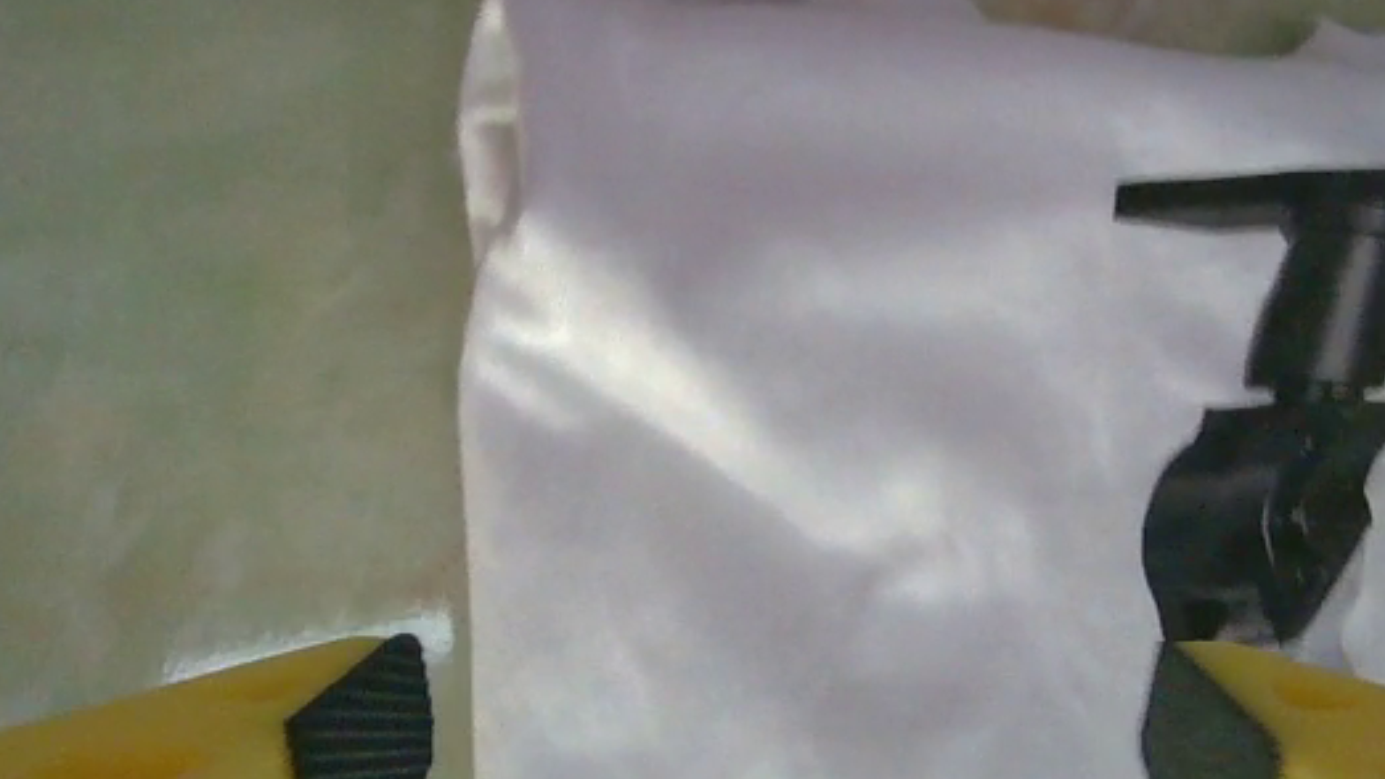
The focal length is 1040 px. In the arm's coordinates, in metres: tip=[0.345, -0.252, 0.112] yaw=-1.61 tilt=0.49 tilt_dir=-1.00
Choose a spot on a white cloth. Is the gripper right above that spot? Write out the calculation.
White cloth: at (832, 382)
Going straight down, the gripper lands at: (600, 393)
Offset right in the image ≈ 0.036 m
Offset up in the image ≈ -0.001 m
Image right, in the arm's axes = (cos(yaw), sin(yaw)) = (cos(-1.61), sin(-1.61)) = (-0.039, -0.999)
Image up, in the arm's axes = (-sin(yaw), cos(yaw)) = (0.999, -0.039)
Move = offset right × image right + offset up × image up = 0.036 × (-0.039, -0.999) + (-0.001) × (0.999, -0.039) = (-0.002, -0.036) m
Goal = tip + move = (0.345, -0.252) + (-0.002, -0.036) = (0.343, -0.288) m
Length of the move = √((-0.002)² + (-0.036)²) = 0.036 m
Lined up (within 0.02 m)? 0.036 ≥ 0.02, so no
